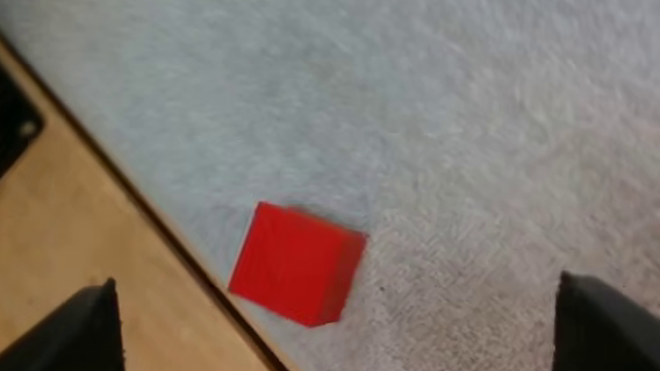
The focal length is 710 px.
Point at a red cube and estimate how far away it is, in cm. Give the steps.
Position in the image: (299, 263)
Endpoints: (243, 244), (351, 286)
Apparent size = √((351 − 243)² + (286 − 244)²) = 116 px
Physical size ≈ 5.1 cm
Distance from the camera = focal length × physical size ÷ apparent size = 710 × 5.1 ÷ 116 = 31.2 cm
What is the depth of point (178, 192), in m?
0.36
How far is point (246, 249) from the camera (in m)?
0.30
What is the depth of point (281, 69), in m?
0.35
